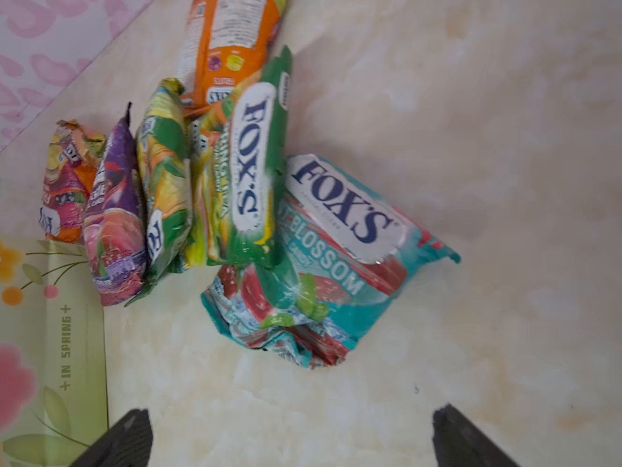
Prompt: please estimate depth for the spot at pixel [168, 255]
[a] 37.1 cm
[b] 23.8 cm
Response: b

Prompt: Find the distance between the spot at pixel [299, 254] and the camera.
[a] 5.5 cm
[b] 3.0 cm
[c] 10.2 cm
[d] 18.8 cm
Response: d

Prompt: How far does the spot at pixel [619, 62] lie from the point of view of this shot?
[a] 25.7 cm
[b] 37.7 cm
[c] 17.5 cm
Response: c

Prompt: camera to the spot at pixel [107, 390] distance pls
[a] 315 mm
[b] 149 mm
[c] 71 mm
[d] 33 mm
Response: a

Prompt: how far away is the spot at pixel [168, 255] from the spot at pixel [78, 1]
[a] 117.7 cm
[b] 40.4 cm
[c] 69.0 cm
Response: b

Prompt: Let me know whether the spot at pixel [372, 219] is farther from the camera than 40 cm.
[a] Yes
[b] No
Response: b

